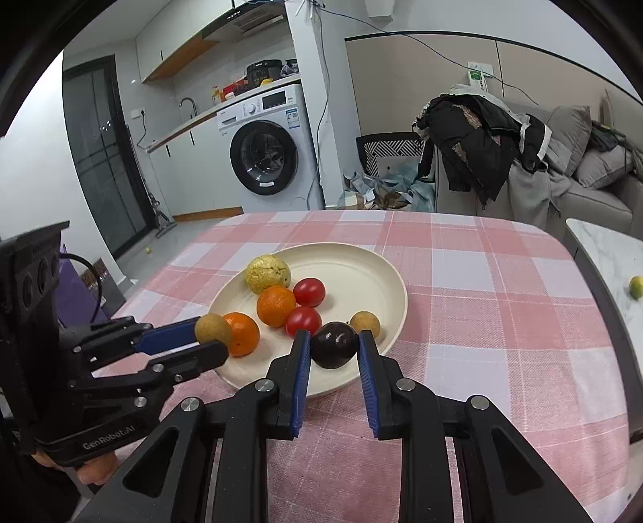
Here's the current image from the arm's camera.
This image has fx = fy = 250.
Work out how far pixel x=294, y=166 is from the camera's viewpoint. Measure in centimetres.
155.9 cm
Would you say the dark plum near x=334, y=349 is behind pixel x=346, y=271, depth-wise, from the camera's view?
no
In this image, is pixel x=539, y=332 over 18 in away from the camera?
no
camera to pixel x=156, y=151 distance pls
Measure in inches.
79.0 in
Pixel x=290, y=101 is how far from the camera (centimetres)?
127.5 cm
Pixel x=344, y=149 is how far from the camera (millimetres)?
1596 mm
